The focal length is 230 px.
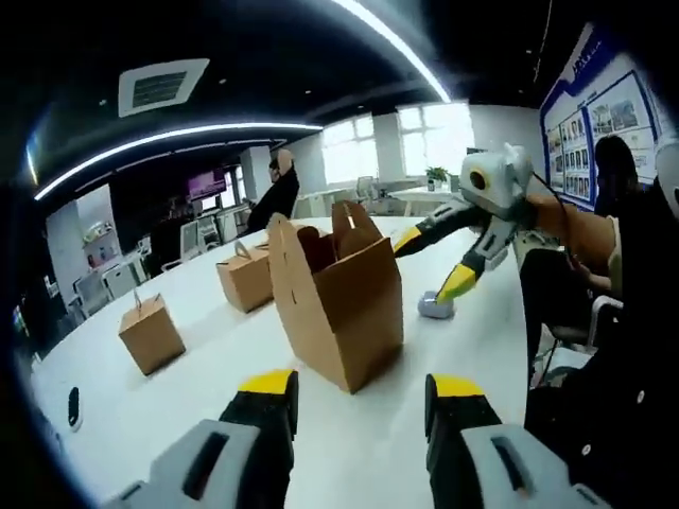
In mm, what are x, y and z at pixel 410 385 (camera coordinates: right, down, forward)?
(54, 112, 198)

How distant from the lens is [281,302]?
0.684 feet

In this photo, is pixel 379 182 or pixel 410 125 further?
pixel 379 182

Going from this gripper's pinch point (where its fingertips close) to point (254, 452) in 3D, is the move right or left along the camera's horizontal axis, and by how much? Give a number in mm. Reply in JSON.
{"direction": "left", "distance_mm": 27}

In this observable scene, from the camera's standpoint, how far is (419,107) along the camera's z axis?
11.785 ft

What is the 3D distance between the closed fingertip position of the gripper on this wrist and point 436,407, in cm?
6.1

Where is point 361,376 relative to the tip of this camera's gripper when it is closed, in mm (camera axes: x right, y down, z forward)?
(8, 50, 76)

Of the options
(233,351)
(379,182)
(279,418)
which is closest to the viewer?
(279,418)

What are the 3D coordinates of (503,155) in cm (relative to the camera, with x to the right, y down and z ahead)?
(16.5, -13.2, 18.5)

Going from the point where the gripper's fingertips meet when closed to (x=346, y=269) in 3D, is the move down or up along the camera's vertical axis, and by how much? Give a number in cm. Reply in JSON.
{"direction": "up", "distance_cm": 5.3}

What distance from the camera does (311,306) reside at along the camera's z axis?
0.168 meters

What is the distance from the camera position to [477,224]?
0.855ft

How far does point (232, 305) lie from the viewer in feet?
1.296

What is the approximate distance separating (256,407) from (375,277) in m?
0.138

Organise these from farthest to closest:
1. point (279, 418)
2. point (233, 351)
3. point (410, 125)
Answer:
point (410, 125), point (233, 351), point (279, 418)

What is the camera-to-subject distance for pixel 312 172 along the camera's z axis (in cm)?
547.0

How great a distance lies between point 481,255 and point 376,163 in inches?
197.46

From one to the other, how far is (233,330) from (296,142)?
21.303 ft

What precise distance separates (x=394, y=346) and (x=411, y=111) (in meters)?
5.055

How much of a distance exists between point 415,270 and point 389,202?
4440mm

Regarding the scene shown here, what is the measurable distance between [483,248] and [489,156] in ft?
0.351

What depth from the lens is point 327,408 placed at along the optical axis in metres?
0.184

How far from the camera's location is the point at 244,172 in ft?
17.188

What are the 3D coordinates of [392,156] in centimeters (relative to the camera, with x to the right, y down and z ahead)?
(78.2, -252.8, 434.4)

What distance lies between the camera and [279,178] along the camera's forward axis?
5.338ft

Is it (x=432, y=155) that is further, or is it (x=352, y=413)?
(x=432, y=155)
